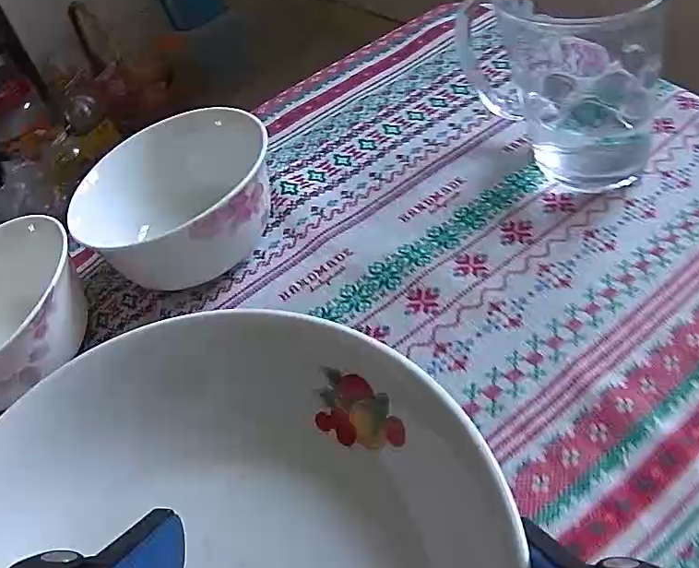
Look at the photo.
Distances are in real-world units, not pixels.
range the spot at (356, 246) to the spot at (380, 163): 66 mm
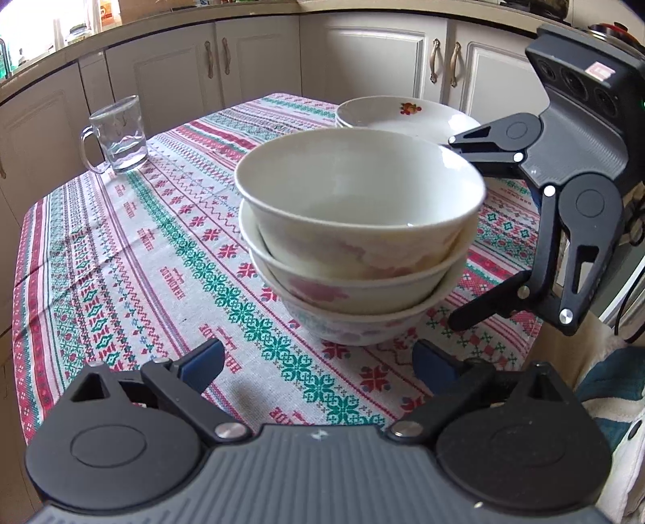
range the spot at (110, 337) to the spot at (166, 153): 315 mm
